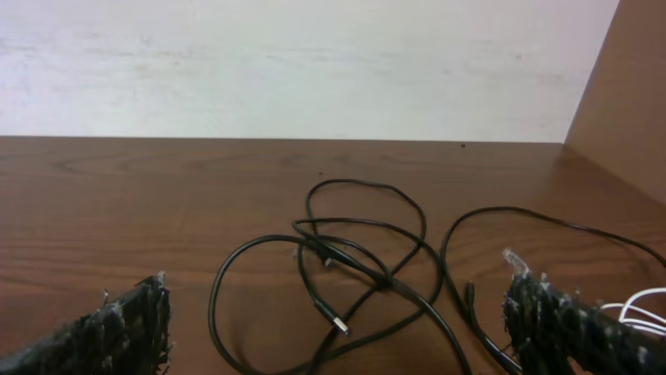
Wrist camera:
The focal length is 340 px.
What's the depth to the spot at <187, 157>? 52 centimeters.
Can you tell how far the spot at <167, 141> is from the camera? 57 centimeters.
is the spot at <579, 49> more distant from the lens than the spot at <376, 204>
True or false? True.
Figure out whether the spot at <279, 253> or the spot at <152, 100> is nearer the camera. The spot at <279, 253>.
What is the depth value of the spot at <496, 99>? 61 centimeters.
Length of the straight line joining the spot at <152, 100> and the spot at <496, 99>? 60 centimeters.
